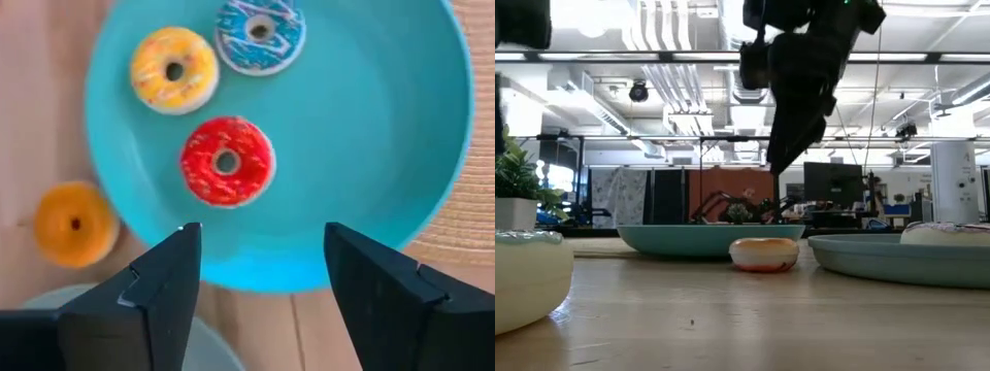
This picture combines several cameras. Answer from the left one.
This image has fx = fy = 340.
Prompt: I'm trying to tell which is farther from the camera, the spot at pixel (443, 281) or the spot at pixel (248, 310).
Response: spot at pixel (248, 310)

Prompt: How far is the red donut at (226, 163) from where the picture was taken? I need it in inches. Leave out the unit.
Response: 7.3

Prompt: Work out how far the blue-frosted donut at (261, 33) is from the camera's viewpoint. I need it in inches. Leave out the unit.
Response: 7.3

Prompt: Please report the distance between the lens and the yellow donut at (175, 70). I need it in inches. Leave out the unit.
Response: 7.3

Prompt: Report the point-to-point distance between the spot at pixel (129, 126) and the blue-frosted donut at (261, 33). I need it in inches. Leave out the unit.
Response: 3.6

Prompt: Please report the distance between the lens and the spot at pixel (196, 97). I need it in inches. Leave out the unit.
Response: 7.2

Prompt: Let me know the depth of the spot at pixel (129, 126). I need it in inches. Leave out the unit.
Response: 7.7

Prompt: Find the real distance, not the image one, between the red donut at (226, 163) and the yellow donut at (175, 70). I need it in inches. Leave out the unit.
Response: 2.3

